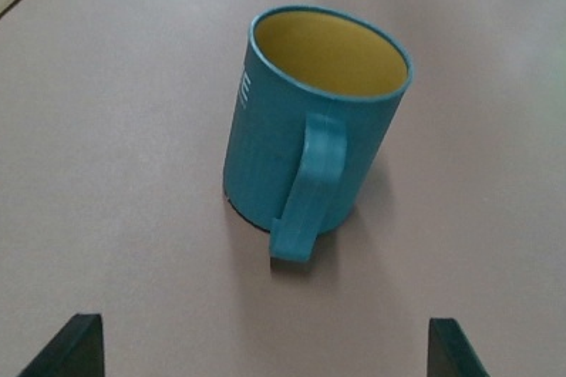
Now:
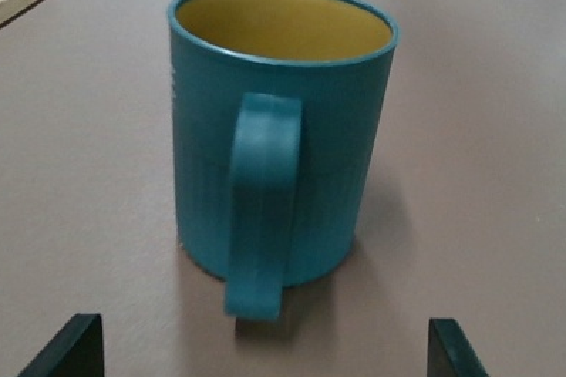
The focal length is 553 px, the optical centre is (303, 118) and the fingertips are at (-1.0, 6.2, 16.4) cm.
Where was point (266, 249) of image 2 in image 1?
[310, 216]
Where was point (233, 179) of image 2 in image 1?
[299, 177]
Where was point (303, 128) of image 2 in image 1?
[347, 144]
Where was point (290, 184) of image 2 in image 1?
[336, 182]
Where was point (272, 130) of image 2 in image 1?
[328, 144]
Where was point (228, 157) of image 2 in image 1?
[295, 158]
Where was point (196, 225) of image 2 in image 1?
[247, 190]
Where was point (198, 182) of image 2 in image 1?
[255, 163]
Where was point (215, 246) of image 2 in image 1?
[260, 207]
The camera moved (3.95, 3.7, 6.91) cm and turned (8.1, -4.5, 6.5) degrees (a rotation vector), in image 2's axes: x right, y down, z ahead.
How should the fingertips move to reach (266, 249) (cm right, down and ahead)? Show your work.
In image 1: (310, 216)
Lens distortion: small
With the camera's turn undone = (310, 216) rotated by (-8.1, 4.5, -6.5) degrees = (371, 296)
Disparity in x = 371 − 266 = 105 px
Pixels from centre = 371 − 303 = 68 px
Depth = (focal length × move right − pixels from centre × move ahead) ÷ disparity = (553 × 3.95 − 68 × 6.91) ÷ 105 = (2184.35 − 469.88) ÷ 105 = 1714.47 ÷ 105 = 16.3 cm
Right of the camera = (x − centre x) × depth ÷ focal length = (266 − 303) × 16.3 ÷ 553 = -1.1 cm
Down from the camera = (y − centre y) × depth ÷ focal length = (249 − 118) × 16.3 ÷ 553 = 3.9 cm
Offset = (right, down, depth) − fingertips = (-1.1, 3.9, 16.3) − (-1.0, 6.2, 16.4) = (-0.1, -2.3, -0.1) cm
Between the fingers? no
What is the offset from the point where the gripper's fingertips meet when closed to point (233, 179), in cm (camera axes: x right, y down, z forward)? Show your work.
In image 1: (299, 177)
Lens distortion: small
With the camera's turn undone = (299, 177) rotated by (-8.1, 4.5, -6.5) degrees = (354, 256)
Disparity in x = 354 − 233 = 121 px
Pixels from centre = 354 − 303 = 51 px
Depth = (focal length × move right − pixels from centre × move ahead) ÷ disparity = (553 × 3.95 − 51 × 6.91) ÷ 121 = (2184.35 − 352.41) ÷ 121 = 1831.94 ÷ 121 = 15.1 cm
Right of the camera = (x − centre x) × depth ÷ focal length = (233 − 303) × 15.1 ÷ 553 = -1.9 cm
Down from the camera = (y − centre y) × depth ÷ focal length = (179 − 118) × 15.1 ÷ 553 = 1.7 cm
Offset = (right, down, depth) − fingertips = (-1.9, 1.7, 15.1) − (-1.0, 6.2, 16.4) = (-0.9, -4.5, -1.3) cm
Between the fingers? no
